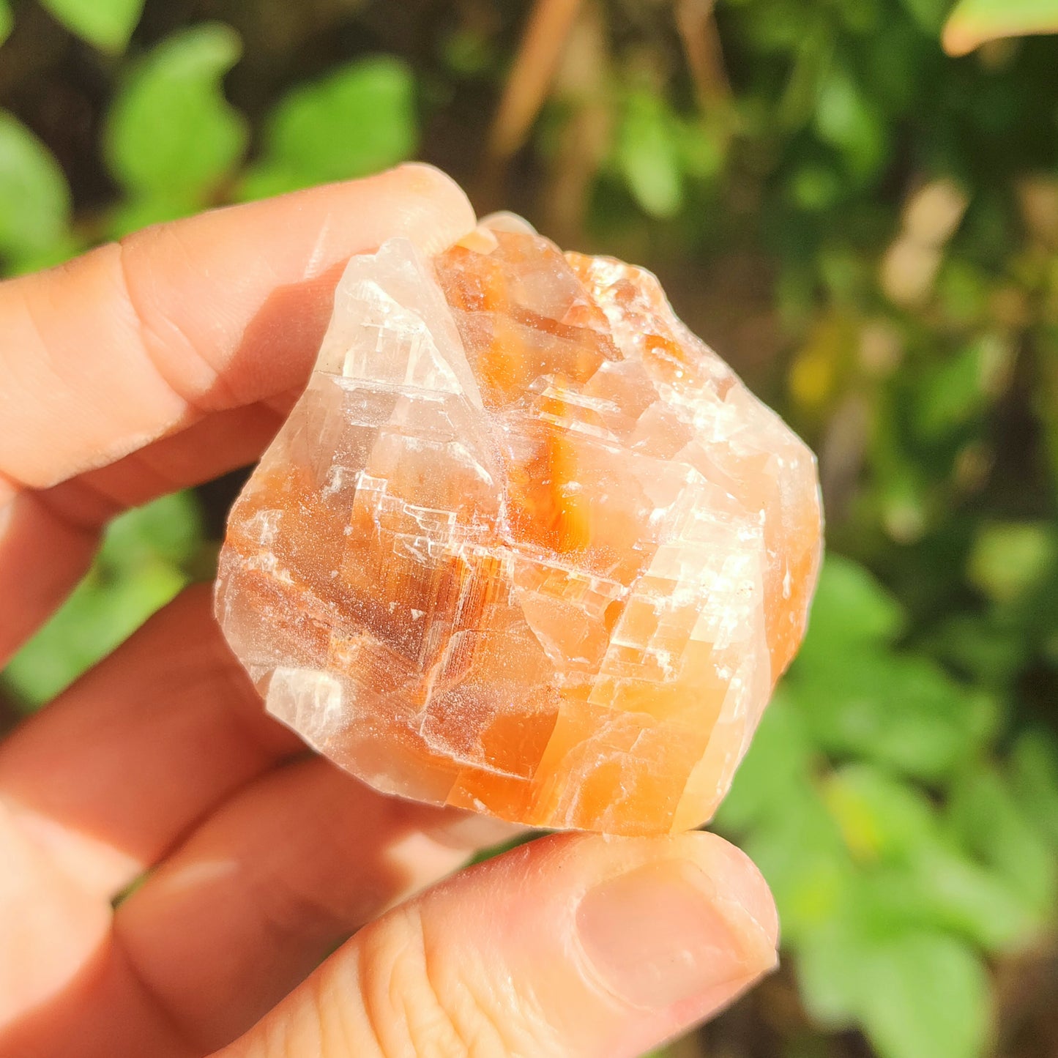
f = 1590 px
real distance the translucent mineral specimen seen at (522, 542) to the point at (616, 755)	1.9 cm
range to the translucent mineral specimen seen at (522, 542)	12.7 cm
the point at (616, 755) depth estimate	12.8 cm
the point at (275, 466) z distance from camera	13.1 cm
the point at (477, 832) observed depth	16.6 cm
estimated depth of the point at (466, 380)	13.1 cm
the point at (477, 832) to the point at (275, 466) straight line	5.3 cm
